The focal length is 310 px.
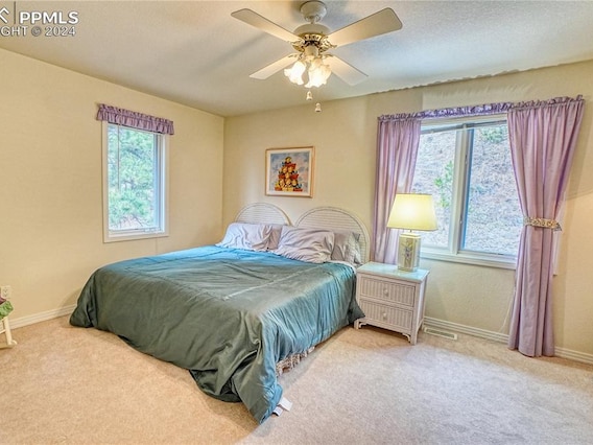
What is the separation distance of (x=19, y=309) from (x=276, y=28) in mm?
3144

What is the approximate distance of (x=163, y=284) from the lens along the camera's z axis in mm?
2344

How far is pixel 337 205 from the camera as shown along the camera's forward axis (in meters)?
3.73

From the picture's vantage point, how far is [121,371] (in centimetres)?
213

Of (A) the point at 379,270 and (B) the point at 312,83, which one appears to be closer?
(B) the point at 312,83

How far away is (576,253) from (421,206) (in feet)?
4.01

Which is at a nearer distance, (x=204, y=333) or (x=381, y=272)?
(x=204, y=333)

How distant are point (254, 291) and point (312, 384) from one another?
2.39 ft

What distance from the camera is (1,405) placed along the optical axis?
5.63ft

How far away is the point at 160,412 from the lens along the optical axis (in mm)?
1771

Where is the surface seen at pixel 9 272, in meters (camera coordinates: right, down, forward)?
(-2.49, 0.43, 2.61)

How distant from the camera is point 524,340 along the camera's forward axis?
2.69 m

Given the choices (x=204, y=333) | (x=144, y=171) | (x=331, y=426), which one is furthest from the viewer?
(x=144, y=171)

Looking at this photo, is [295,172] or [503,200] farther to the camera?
[295,172]

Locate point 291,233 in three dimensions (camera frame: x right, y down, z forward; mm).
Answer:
(-61, 127, 3638)

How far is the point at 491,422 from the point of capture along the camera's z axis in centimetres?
186

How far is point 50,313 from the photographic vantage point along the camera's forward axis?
2896mm

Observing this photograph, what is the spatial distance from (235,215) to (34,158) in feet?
7.95

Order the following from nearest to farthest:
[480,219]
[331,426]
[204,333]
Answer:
[331,426] < [204,333] < [480,219]

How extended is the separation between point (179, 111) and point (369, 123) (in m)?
2.34

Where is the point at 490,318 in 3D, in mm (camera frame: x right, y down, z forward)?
(1763, 873, 2963)

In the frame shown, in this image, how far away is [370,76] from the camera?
2.91 metres

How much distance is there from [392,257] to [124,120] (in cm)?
318
